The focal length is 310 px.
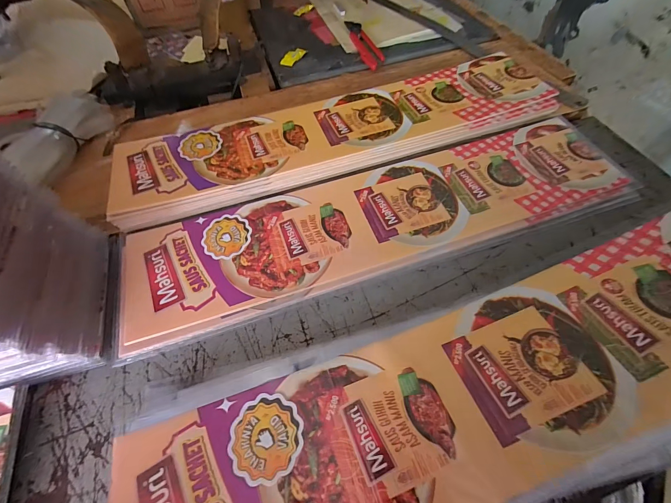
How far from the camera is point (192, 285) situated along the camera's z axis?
1.019ft

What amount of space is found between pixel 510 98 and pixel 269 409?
450 millimetres

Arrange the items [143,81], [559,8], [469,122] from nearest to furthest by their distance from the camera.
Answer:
[469,122]
[143,81]
[559,8]

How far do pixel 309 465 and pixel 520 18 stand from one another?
1391 millimetres

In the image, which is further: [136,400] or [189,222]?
[189,222]

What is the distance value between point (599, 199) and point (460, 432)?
0.31 metres

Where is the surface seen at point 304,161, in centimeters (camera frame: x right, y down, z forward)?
(-3.7, -10.7, 37.0)

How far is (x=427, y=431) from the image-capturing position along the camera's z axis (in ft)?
0.73

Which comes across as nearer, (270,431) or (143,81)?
(270,431)

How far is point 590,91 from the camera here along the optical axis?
89.2cm

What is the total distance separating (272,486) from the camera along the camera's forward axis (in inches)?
8.18

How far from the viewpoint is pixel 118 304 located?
1.006 feet

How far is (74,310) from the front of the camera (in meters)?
0.27

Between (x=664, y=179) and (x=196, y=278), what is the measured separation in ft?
1.79

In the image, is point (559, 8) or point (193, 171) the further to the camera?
point (559, 8)

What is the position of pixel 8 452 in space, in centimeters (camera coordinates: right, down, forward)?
(-24.2, 14.8, 23.0)

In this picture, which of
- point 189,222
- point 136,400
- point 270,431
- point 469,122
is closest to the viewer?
point 270,431

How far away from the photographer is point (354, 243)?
0.33 meters

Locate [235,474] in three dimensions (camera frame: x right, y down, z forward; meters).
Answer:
(-0.068, 0.151, 0.212)

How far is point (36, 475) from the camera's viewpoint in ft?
0.79

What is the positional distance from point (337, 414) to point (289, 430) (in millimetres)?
37

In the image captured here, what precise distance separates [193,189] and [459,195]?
302 mm

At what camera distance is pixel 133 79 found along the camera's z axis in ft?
1.61
